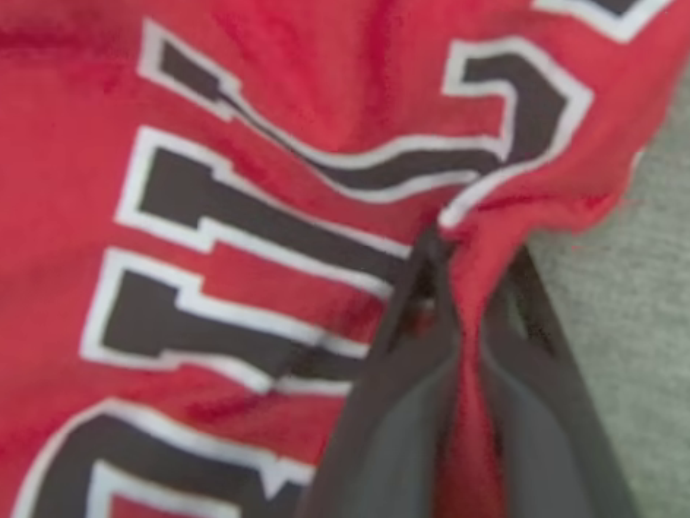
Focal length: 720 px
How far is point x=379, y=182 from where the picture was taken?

3.5 inches

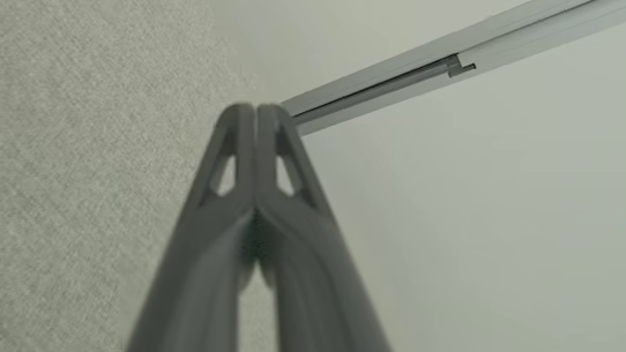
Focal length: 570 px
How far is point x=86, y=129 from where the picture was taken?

8.9 inches

